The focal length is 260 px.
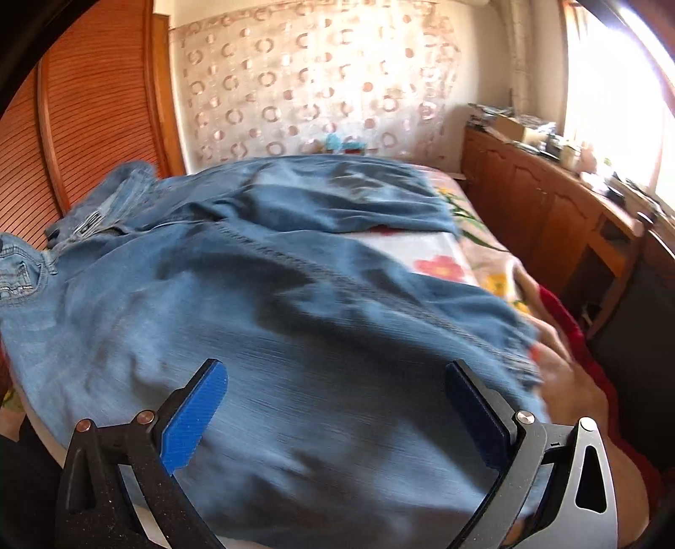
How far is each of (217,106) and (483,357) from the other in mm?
2291

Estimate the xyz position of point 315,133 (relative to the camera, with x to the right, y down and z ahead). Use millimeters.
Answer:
(-153, -1175, 1737)

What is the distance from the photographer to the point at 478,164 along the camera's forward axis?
4.879ft

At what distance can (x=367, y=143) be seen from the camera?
1750mm

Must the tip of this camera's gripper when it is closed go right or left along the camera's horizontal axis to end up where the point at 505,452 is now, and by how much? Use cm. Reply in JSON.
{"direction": "right", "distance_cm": 5.0}

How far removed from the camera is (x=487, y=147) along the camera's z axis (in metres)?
1.33

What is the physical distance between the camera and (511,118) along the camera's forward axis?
1.09 meters

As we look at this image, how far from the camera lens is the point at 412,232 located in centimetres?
22.0

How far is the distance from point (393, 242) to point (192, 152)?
234.1 centimetres

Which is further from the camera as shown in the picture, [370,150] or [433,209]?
[370,150]

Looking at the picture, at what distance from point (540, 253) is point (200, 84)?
2560 mm

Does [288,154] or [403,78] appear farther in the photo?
[288,154]

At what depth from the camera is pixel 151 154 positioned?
0.94 meters

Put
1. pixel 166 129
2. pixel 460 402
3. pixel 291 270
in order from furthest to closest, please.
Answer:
pixel 166 129 > pixel 291 270 > pixel 460 402

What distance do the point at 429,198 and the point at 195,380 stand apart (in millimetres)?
239

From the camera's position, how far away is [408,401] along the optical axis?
0.340ft

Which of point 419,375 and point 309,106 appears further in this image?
point 309,106

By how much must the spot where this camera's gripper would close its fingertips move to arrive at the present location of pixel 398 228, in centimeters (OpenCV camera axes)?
(5.5, -8.9, 9.5)

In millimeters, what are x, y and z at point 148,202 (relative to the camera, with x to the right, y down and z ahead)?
(-255, -116, 274)

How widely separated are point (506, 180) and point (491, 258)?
3.371 feet

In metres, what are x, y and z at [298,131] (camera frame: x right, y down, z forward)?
(-0.285, -1.194, 1.724)

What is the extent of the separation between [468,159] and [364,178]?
188.9cm

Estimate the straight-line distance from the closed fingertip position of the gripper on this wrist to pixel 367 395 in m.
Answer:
0.03

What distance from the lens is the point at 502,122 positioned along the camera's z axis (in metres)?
1.14

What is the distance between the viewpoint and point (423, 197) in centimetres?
23.0

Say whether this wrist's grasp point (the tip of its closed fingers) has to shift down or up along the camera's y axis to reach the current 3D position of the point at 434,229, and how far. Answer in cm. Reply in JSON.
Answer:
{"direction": "up", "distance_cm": 8.8}

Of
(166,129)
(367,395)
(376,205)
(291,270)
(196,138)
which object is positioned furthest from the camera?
(196,138)
